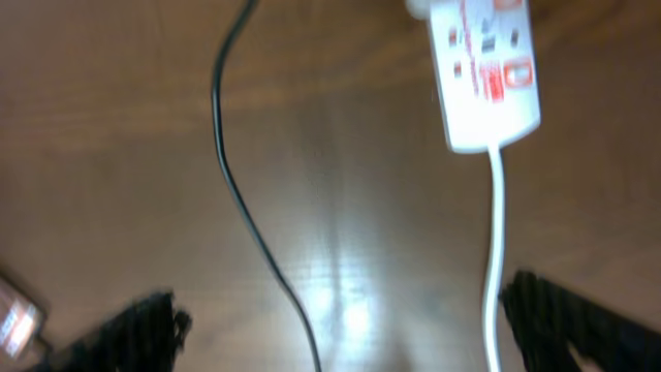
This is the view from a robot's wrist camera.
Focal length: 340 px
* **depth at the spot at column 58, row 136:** 0.346 m.
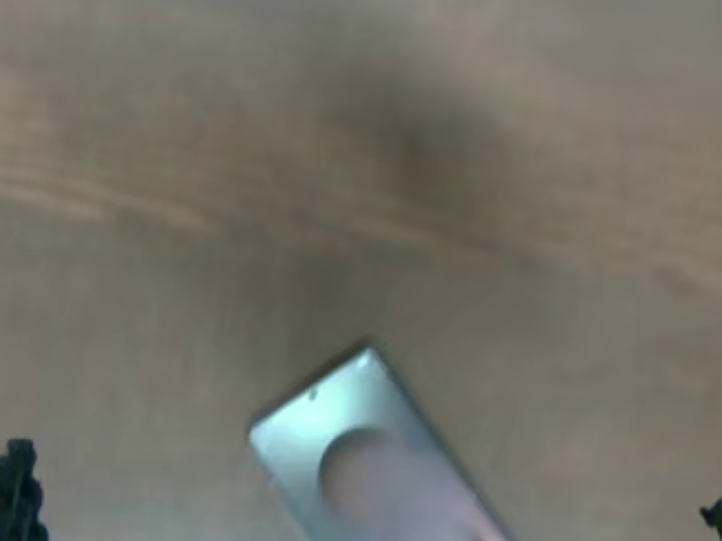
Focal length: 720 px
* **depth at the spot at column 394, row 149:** 0.421 m.
